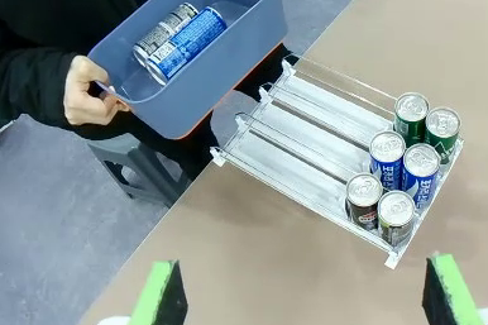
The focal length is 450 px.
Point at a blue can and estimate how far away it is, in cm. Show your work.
Position in the image: (206, 25)
Opposite edges: (181, 48), (219, 14)
Span in the image = √((219 − 181)² + (48 − 14)²) = 51 px
Physical span ≈ 7.9 cm
Distance from the camera = focal length × physical span / span in the image = 450 × 7.9 / 51 = 69.7 cm
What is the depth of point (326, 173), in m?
0.786
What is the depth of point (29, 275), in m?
1.696
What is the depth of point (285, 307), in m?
0.679
